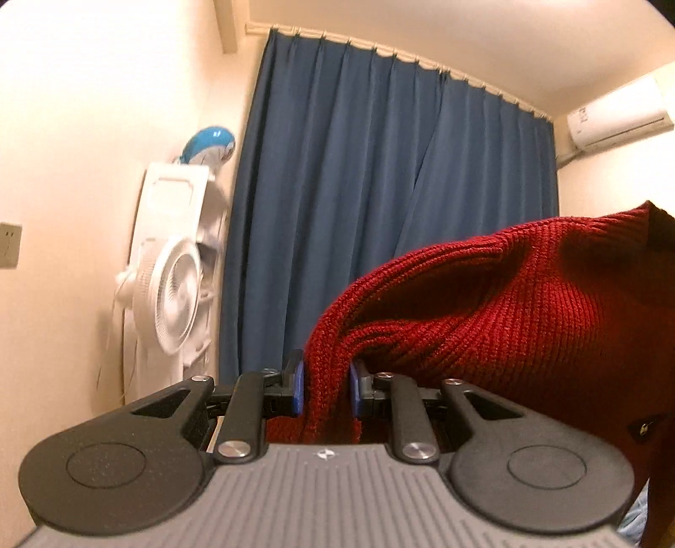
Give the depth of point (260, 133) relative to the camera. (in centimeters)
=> 143.5 centimeters
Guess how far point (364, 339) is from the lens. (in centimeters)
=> 12.9 centimeters
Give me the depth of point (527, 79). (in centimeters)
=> 144.2 centimeters
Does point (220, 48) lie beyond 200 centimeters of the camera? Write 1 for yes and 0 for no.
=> 0
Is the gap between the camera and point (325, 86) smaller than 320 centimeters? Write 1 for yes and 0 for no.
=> 1
